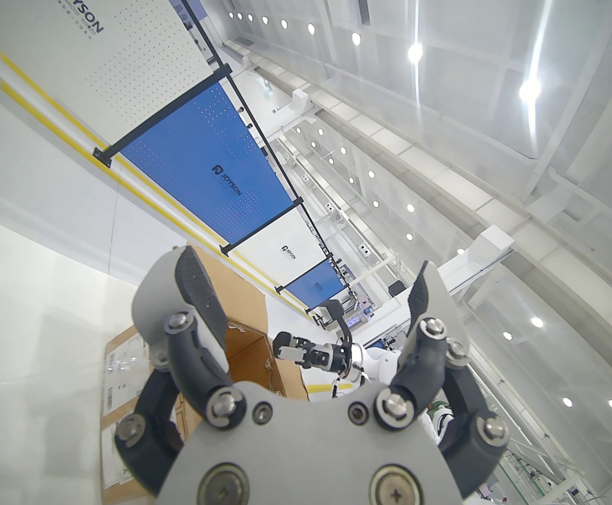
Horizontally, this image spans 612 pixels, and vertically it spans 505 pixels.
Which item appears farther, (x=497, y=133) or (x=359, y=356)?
(x=497, y=133)

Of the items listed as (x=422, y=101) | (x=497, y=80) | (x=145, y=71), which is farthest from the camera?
(x=422, y=101)

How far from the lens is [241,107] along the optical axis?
1.86 meters

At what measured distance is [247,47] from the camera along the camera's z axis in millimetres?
7603

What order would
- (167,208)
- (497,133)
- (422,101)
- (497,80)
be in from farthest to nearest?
(422,101)
(497,133)
(497,80)
(167,208)

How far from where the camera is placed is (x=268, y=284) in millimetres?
3712

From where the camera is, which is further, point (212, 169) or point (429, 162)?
point (429, 162)

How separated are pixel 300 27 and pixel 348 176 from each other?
435.2cm

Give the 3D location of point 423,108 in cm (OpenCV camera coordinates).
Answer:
(226.3, -291.6, 447.2)

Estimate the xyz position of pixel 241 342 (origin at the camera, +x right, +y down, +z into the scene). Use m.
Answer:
(-0.174, 0.226, 0.571)

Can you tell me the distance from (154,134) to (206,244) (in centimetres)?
112.9

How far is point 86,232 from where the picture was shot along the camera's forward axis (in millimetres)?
1194

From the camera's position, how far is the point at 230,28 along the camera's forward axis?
7.33m

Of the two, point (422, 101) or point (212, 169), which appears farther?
point (422, 101)

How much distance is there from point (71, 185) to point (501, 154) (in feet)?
17.61

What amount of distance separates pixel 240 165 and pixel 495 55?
3.81 metres

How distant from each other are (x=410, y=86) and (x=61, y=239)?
571.5 centimetres

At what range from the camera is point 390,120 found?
5446 mm

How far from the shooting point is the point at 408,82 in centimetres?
442.4

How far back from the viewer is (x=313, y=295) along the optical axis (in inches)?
178.72

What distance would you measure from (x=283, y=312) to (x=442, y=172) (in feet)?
13.88

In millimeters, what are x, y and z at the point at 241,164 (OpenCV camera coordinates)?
(-673, -855, 2190)

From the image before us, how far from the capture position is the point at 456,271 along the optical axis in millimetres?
4336
